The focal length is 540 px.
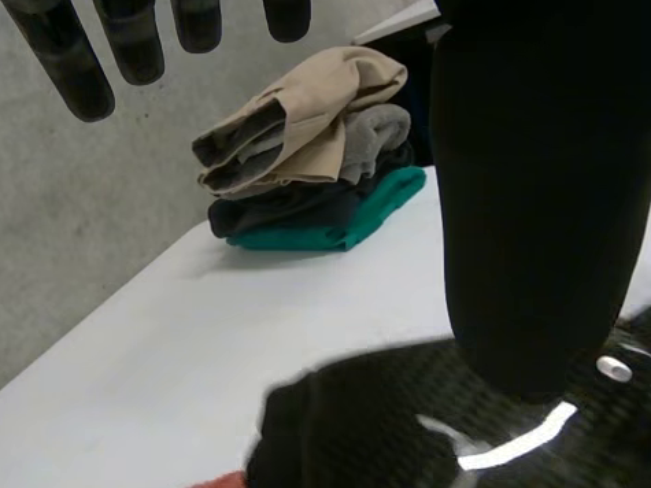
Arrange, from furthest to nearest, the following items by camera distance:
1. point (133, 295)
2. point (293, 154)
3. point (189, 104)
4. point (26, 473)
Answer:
point (189, 104)
point (133, 295)
point (293, 154)
point (26, 473)

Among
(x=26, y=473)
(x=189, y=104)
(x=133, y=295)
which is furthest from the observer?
(x=189, y=104)

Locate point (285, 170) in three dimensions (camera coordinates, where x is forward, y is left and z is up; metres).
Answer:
(0.569, 0.042, 0.078)

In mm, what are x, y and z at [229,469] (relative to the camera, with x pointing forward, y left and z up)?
(362, 65, -153)

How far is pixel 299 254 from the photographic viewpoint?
2.142ft

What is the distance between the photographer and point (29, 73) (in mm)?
726

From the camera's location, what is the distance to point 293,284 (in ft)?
1.916

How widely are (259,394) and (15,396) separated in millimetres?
352

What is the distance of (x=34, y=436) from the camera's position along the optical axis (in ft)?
1.632

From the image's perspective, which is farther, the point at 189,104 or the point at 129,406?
the point at 189,104

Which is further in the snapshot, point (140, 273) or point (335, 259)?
point (140, 273)

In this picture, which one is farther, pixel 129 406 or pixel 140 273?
pixel 140 273

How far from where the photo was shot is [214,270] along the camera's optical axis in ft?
2.348

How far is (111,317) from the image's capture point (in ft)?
2.344

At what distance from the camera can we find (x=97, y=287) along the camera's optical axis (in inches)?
30.71

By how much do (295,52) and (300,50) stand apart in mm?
31

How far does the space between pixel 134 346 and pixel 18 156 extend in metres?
0.319

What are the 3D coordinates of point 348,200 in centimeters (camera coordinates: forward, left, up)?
(60.0, -2.5, 4.8)

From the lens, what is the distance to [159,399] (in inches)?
18.65

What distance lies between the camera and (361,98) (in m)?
0.585

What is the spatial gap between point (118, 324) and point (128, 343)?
0.077m

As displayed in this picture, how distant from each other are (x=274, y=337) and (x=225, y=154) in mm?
214

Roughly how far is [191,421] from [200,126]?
718mm
